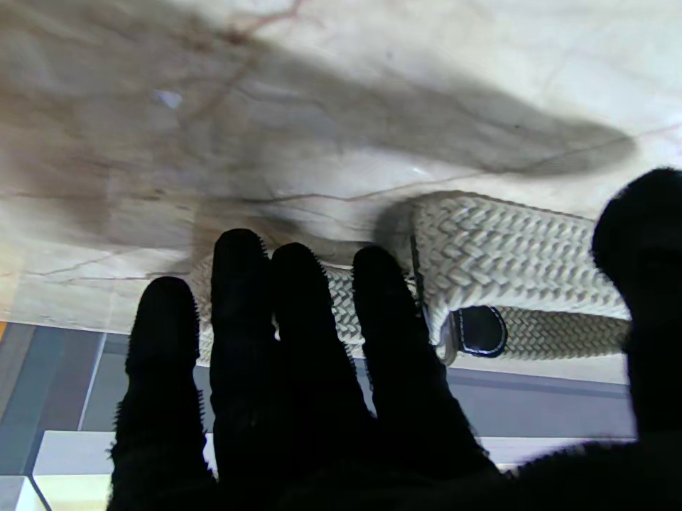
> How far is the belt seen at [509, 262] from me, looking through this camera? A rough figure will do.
11 cm
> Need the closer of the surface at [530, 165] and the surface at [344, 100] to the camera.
the surface at [344, 100]
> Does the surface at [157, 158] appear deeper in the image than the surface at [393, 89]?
yes
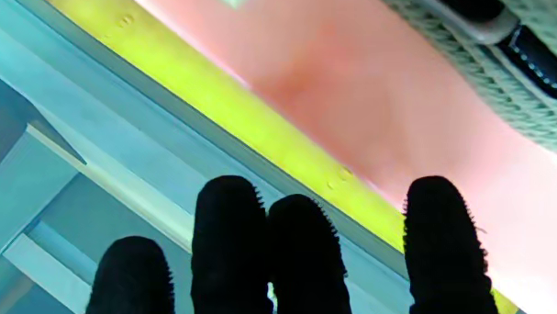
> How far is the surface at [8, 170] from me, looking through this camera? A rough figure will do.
52 cm
